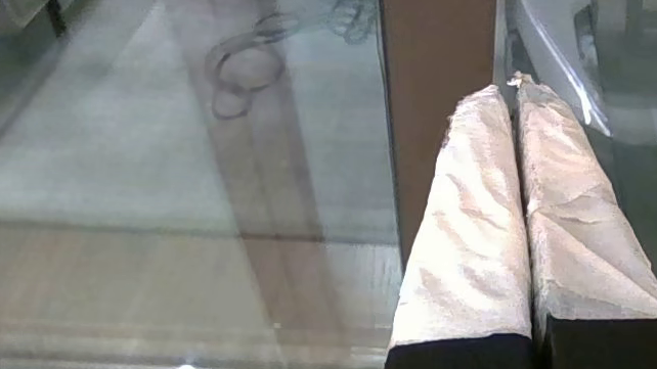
[request] camera to point [402, 2] distance pls
[A] 27 centimeters
[B] 12 centimeters
[C] 18 centimeters
[D] 41 centimeters
[reply] D
[request] What's the depth to point [448, 49]?
[A] 23 centimeters
[B] 44 centimeters
[C] 83 centimeters
[reply] B
[request] How far into the scene is point [461, 2], counting from the camera?
[A] 84 centimeters
[B] 41 centimeters
[C] 353 centimeters
[D] 172 centimeters
[reply] B
[request] please estimate depth for point [400, 6]
[A] 20 centimeters
[B] 88 centimeters
[C] 42 centimeters
[reply] C
[request] Distance between point [400, 6] and point [461, 2] please
[A] 8 centimeters
[B] 4 centimeters
[reply] B
[request] In the actual world, point [402, 2] is how far from point [448, 49]?
[A] 5 centimeters
[B] 10 centimeters
[reply] A
